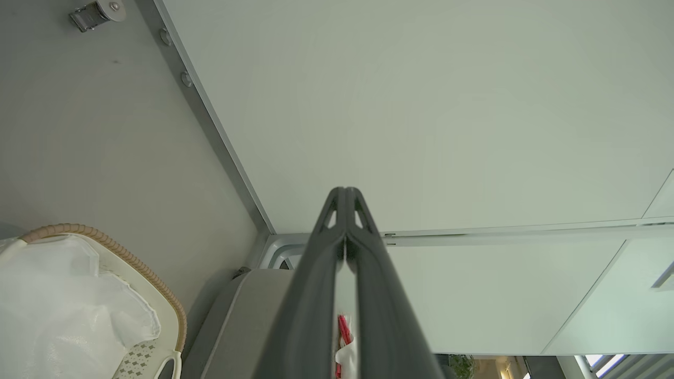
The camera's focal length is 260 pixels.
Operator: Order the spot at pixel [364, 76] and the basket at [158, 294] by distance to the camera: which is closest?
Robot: I'd say the basket at [158, 294].
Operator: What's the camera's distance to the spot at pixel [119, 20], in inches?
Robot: Depth: 17.8 inches.
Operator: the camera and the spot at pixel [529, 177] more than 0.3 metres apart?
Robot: Yes.
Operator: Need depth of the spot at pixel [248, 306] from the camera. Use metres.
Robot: Looks like 0.644 metres.
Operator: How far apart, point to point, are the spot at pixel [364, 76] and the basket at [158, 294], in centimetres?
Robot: Roughly 57.9 centimetres in a straight line.
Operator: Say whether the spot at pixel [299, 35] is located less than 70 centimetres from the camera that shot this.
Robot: Yes.
